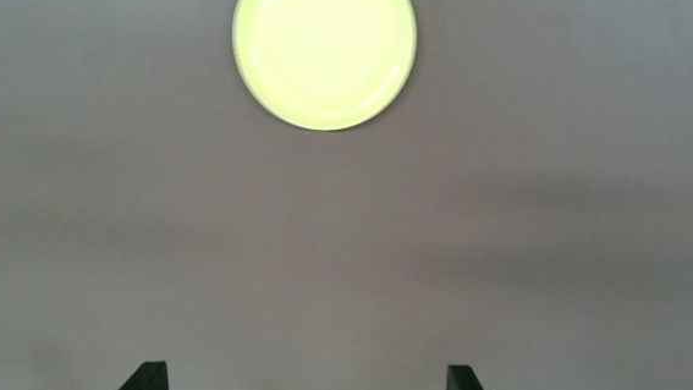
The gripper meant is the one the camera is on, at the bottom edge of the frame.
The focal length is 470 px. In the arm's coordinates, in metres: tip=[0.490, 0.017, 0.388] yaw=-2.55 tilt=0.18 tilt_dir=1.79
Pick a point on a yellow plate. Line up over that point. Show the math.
Yellow plate: pixel (323, 25)
Going straight down, the gripper lands at: (354, 160)
Error right in the image: about -0.031 m
Error up in the image: about 0.144 m
Image right, in the arm's axes = (cos(yaw), sin(yaw)) = (cos(-2.55), sin(-2.55)) = (-0.830, -0.558)
Image up, in the arm's axes = (-sin(yaw), cos(yaw)) = (0.558, -0.830)
Move = error right * image right + error up * image up = -0.031 * (-0.830, -0.558) + 0.144 * (0.558, -0.830) = (0.106, -0.102) m
New position = tip + move = (0.490, 0.017) + (0.106, -0.102) = (0.596, -0.085) m
Length of the move = sqrt(0.106^2 + (-0.102)^2) = 0.147 m
Already lined up (within 0.02 m)? 0.147 >= 0.02, so no
